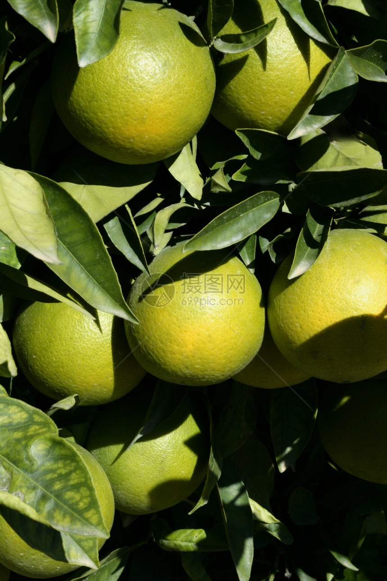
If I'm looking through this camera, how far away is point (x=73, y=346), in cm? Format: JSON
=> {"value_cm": 41.6}
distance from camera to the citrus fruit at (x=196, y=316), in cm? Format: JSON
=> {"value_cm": 39.4}
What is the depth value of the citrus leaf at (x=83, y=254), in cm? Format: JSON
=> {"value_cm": 38.4}
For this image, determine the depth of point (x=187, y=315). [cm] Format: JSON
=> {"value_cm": 39.5}
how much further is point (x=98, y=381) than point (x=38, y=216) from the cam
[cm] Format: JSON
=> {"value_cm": 6.9}
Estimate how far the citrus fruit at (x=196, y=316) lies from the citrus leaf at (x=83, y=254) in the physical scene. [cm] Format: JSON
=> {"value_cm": 6.9}
